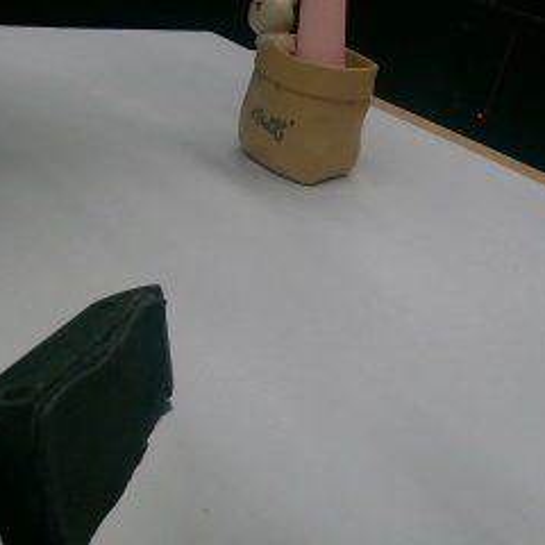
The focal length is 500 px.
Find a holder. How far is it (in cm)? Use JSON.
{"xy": [307, 96], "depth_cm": 29.5}
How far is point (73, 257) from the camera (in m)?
0.219
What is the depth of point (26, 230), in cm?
22.8
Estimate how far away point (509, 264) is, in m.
0.297
